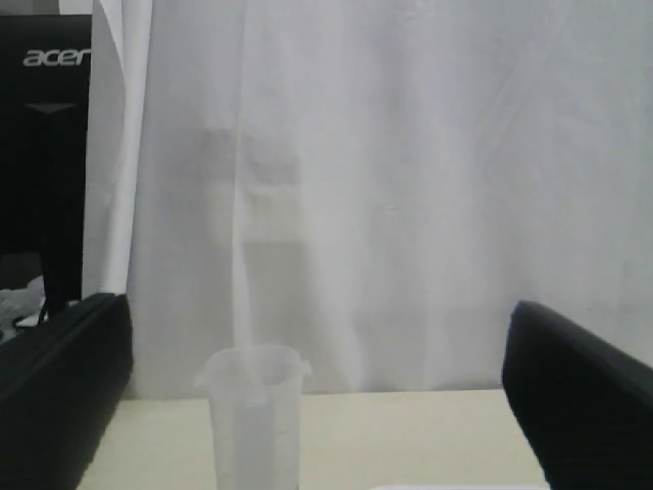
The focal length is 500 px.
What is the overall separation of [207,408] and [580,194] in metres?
0.548

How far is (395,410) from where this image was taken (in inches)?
24.99

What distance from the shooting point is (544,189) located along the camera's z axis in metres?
0.644

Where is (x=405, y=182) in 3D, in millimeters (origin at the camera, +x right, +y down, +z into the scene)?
(101, -50, 629)

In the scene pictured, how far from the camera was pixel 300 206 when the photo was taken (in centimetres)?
62.2

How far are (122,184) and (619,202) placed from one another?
616mm

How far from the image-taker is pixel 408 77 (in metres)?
0.605

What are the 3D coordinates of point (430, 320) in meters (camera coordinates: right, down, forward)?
(0.140, 0.130, 0.668)

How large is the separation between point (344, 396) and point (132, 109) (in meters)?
0.443

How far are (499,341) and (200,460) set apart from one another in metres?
0.405

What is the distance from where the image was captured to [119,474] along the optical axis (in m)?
0.522

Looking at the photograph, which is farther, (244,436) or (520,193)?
(520,193)

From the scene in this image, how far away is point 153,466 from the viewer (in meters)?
0.535

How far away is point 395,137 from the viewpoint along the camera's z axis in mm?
617

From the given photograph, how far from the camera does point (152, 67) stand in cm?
58.1

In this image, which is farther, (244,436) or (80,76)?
(80,76)

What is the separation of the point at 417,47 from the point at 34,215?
581 millimetres

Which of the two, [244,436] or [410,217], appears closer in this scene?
[244,436]

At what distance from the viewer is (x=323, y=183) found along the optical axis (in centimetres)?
62.0

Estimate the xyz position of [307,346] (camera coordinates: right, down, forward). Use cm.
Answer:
(-2.2, 16.4, 66.2)

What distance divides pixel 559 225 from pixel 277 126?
384 mm
